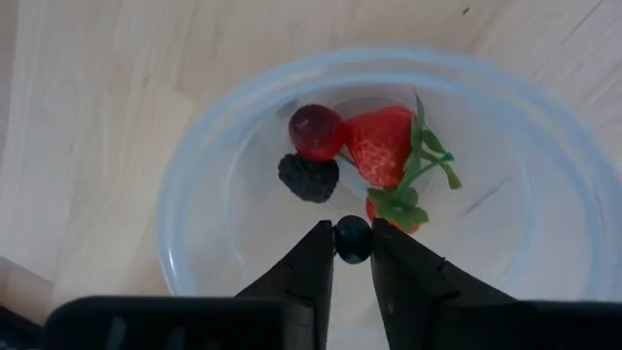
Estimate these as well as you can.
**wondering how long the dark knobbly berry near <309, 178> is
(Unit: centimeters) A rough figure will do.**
3 cm

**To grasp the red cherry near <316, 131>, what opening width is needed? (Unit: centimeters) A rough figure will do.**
2 cm

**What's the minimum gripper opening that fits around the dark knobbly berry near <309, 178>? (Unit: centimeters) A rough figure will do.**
2 cm

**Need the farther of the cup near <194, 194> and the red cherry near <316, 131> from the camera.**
The cup

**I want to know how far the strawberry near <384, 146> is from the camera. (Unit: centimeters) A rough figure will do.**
12 cm

